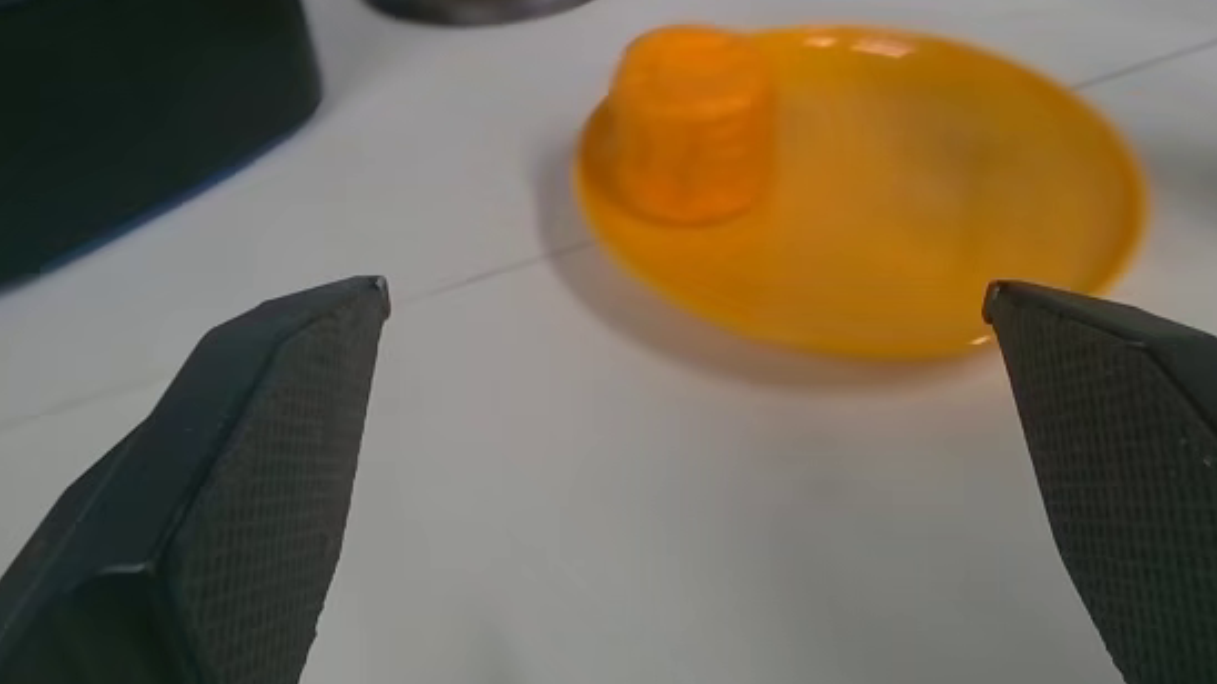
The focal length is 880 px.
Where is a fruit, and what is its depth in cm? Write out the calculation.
Location: (694, 118)
Edge pixels: (690, 27), (690, 223)
Apparent size = 223 − 27 = 196 px
Real size ≈ 6.8 cm
Distance from the camera = focal length × real size ÷ apparent size = 880 × 6.8 ÷ 196 = 30.5 cm
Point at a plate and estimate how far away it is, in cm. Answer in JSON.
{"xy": [944, 203], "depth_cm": 30.8}
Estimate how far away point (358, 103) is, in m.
0.397
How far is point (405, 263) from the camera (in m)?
0.306
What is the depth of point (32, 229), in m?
0.311
